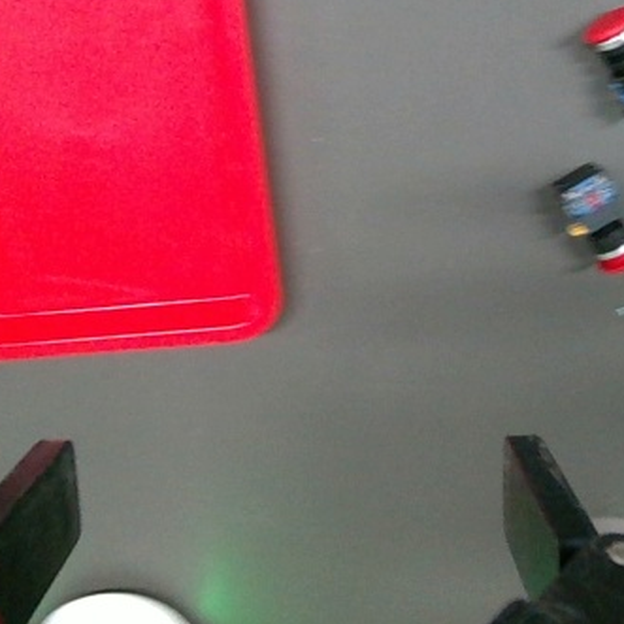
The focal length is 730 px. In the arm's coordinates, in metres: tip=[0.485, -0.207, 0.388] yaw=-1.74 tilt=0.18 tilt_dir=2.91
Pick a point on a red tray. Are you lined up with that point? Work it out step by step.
Red tray: at (46, 32)
Going straight down, the gripper lands at: (331, 153)
Error right in the picture ≈ -0.200 m
Error up in the picture ≈ 0.091 m
Picture right, in the arm's axes = (cos(yaw), sin(yaw)) = (cos(-1.74), sin(-1.74)) = (-0.168, -0.986)
Picture up, in the arm's axes = (-sin(yaw), cos(yaw)) = (0.986, -0.168)
Move = error right · picture right + error up · picture up = -0.200 · (-0.168, -0.986) + 0.091 · (0.986, -0.168) = (0.123, 0.182) m
Target = tip + move = (0.485, -0.207) + (0.123, 0.182) = (0.608, -0.025) m
Length of the move = √(0.123² + 0.182²) = 0.220 m
Lined up (within 0.02 m)? 0.220 ≥ 0.02, so no
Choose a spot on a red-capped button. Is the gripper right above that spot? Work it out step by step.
Red-capped button: at (617, 21)
Going straight down, the gripper lands at: (331, 153)
Error right in the picture ≈ 0.194 m
Error up in the picture ≈ 0.092 m
Picture right, in the arm's axes = (cos(yaw), sin(yaw)) = (cos(-1.74), sin(-1.74)) = (-0.168, -0.986)
Picture up, in the arm's axes = (-sin(yaw), cos(yaw)) = (0.986, -0.168)
Move = error right · picture right + error up · picture up = 0.194 · (-0.168, -0.986) + 0.092 · (0.986, -0.168) = (0.058, -0.207) m
Target = tip + move = (0.485, -0.207) + (0.058, -0.207) = (0.543, -0.414) m
Length of the move = √(0.058² + (-0.207)²) = 0.215 m
Lined up (within 0.02 m)? 0.215 ≥ 0.02, so no
